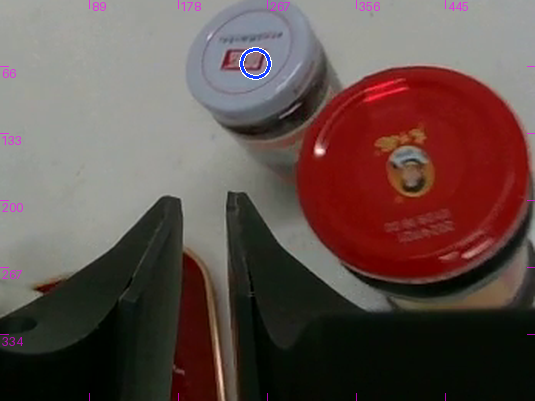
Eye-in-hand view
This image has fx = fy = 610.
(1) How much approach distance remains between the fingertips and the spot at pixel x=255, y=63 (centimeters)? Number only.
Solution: 11.2
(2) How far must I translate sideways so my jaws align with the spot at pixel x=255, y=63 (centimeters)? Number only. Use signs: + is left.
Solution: -2.0
